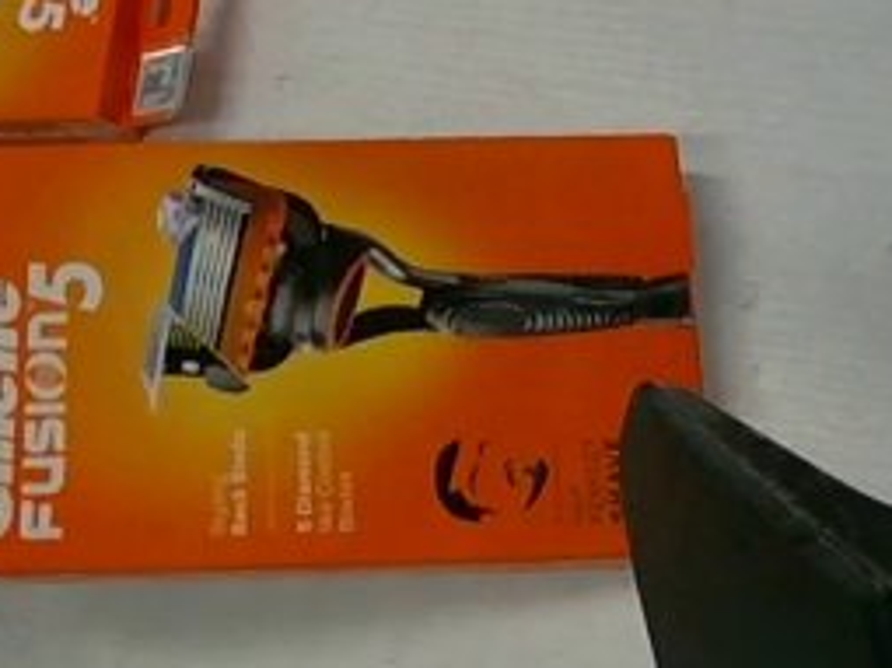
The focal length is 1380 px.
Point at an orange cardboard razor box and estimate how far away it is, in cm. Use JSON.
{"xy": [362, 351], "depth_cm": 31.7}
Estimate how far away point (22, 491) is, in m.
0.308
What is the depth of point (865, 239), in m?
0.330
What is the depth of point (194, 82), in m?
0.421
